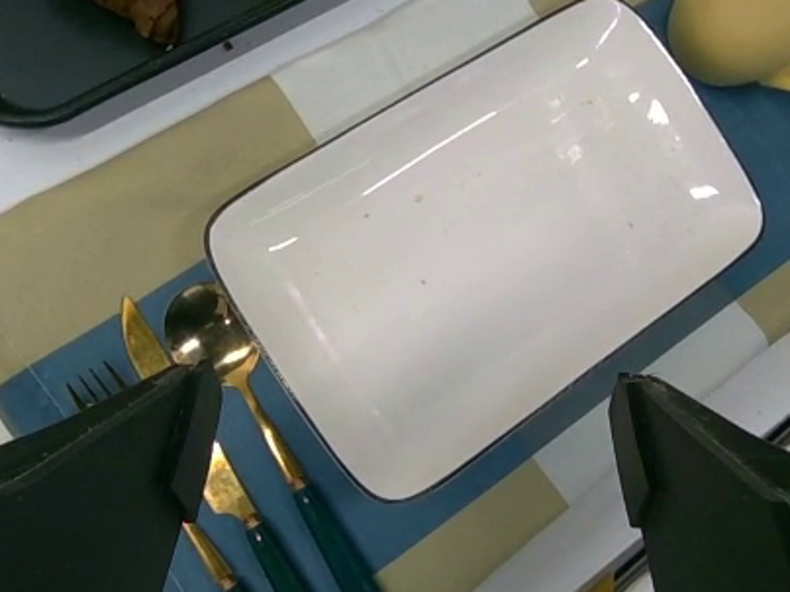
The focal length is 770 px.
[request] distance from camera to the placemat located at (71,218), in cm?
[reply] 33.7
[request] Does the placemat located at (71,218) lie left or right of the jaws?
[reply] left
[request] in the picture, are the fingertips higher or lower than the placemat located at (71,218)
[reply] lower
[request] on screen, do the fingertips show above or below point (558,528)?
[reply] above
